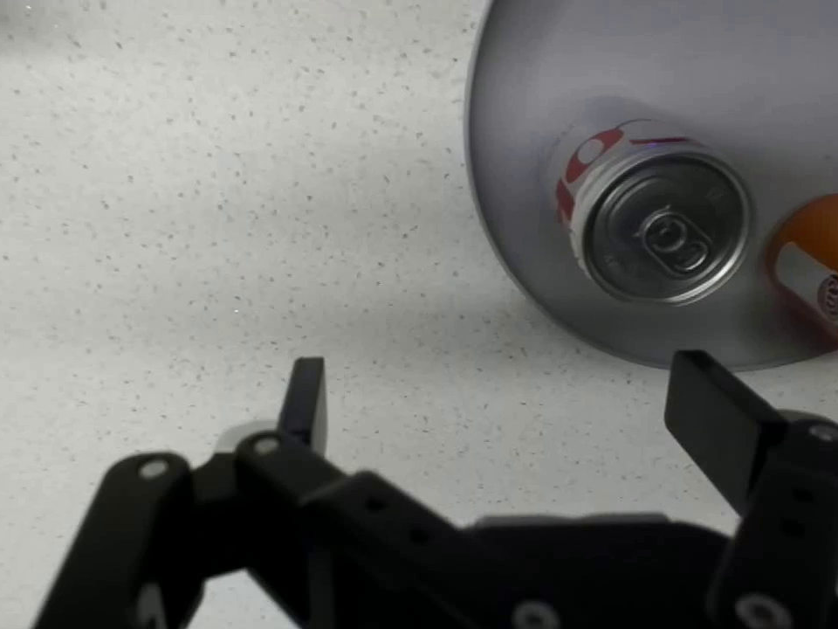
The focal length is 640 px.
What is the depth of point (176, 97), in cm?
29.6
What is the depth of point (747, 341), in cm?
33.3
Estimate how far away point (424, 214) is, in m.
0.315
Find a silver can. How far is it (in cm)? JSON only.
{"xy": [653, 206], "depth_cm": 20.7}
